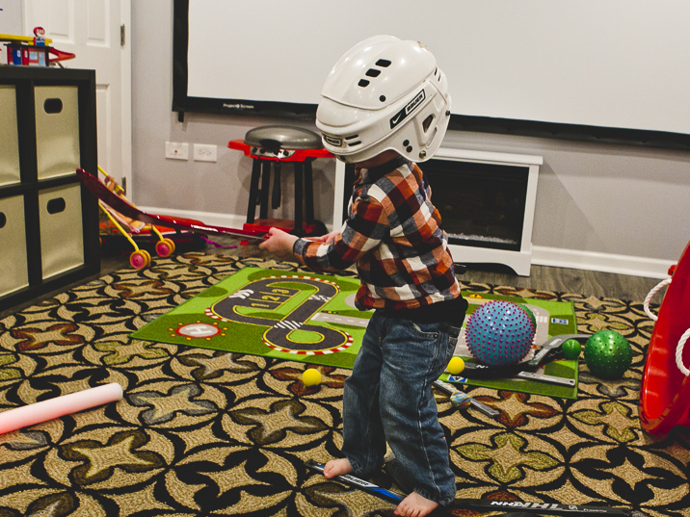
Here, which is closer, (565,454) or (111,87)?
(565,454)

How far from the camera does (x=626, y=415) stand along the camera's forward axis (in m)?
1.99

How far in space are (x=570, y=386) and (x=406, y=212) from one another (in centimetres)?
109

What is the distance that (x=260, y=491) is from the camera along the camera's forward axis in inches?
61.1

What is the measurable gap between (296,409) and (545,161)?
7.59ft

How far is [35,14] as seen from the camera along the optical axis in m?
3.29

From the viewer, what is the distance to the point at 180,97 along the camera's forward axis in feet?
13.4

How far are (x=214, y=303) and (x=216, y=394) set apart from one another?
79 cm

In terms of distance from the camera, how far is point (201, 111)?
4095mm

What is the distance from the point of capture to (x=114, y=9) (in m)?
3.93

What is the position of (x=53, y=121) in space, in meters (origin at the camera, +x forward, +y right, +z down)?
(2.79, -1.07, -0.50)

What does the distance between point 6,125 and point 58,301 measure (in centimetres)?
64

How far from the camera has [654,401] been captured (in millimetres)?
1993

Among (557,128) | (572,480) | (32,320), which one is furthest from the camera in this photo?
(557,128)

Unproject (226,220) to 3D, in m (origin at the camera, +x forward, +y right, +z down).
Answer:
(4.21, -0.66, -0.21)

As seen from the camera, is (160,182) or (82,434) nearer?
(82,434)

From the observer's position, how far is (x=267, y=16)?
3929 millimetres

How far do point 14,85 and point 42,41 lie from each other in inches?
12.4

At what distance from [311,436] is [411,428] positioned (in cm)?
44

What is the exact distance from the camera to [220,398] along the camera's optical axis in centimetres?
198

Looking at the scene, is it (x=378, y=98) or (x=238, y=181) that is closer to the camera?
(x=378, y=98)

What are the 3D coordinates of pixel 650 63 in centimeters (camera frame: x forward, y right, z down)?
(354, 148, -95)

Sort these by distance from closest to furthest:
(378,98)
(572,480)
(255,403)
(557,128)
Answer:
(378,98), (572,480), (255,403), (557,128)
